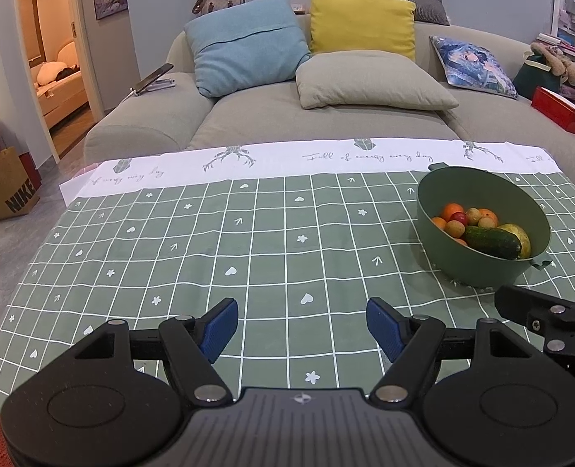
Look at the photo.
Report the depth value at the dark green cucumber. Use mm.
Estimated at 281 millimeters.
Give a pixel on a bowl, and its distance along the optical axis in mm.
(483, 198), 406 millimeters
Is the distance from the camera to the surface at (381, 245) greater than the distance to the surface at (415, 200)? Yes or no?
No.
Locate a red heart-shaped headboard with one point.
The camera can't see the red heart-shaped headboard from here.
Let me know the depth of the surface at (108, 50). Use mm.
2008 millimeters from the camera.
